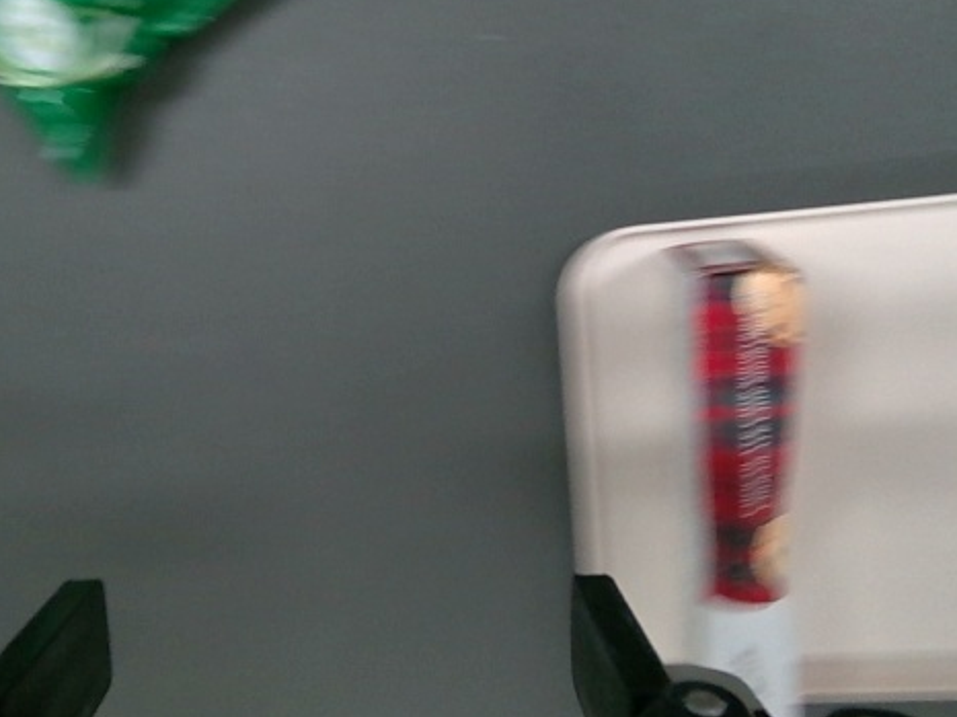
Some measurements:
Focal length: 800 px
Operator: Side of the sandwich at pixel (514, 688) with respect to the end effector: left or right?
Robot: Not in this picture.
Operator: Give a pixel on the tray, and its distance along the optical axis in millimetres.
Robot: (902, 436), 384 millimeters
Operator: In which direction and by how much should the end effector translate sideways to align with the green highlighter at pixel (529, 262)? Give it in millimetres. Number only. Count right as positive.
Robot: Not in this picture.
